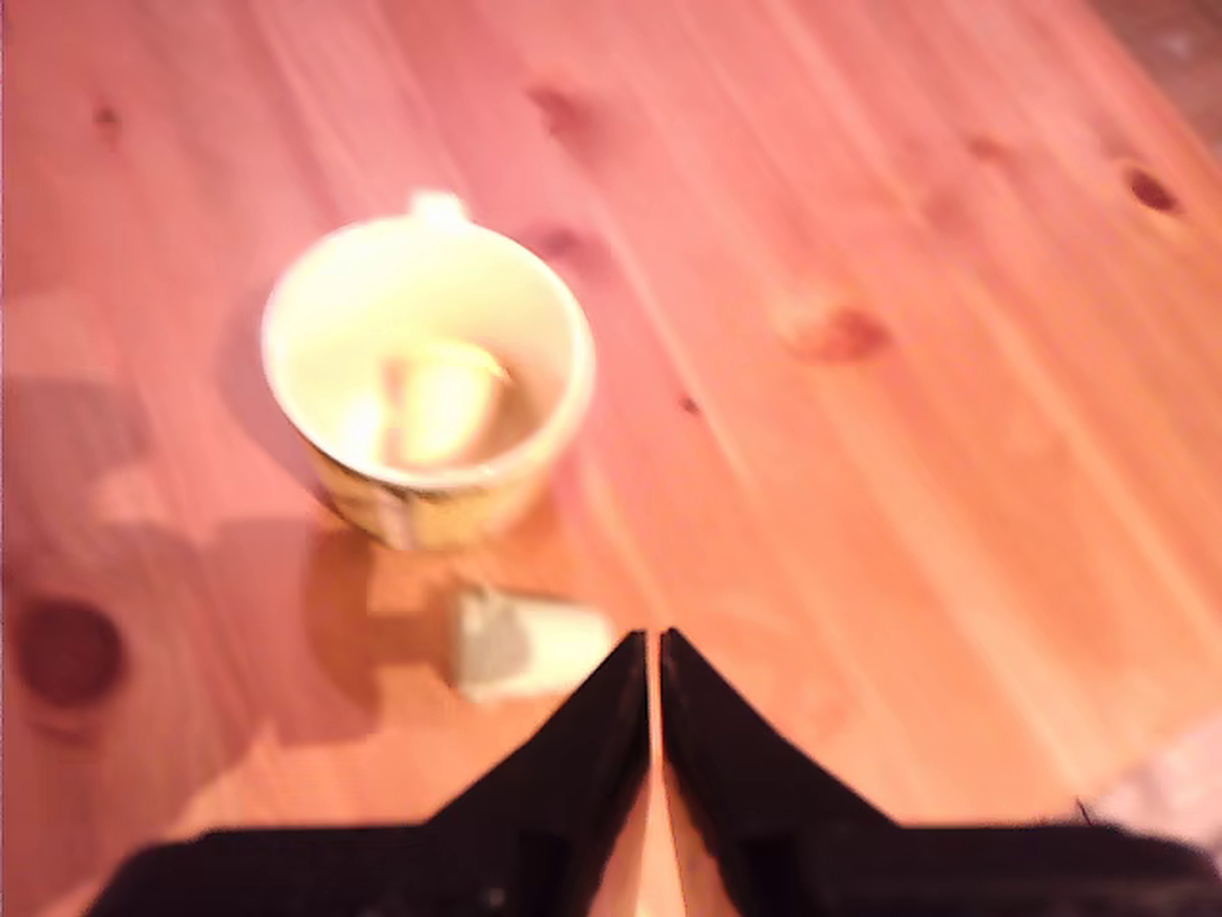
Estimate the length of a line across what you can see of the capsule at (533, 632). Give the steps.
Actual span ≈ 2.9 cm
Opposite edges: (533, 597), (533, 696)
Apparent span = 696 - 597 = 99 px
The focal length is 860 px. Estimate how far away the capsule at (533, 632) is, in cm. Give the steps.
Depth = focal length * actual span / apparent span = 860 * 2.9 / 99 = 25.2 cm
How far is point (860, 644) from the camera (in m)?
0.299
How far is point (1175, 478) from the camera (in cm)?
34.9
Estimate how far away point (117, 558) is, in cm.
26.9
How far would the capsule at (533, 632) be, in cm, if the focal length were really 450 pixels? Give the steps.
Depth = focal length * actual span / apparent span = 450 * 2.9 / 99 = 13.2 cm
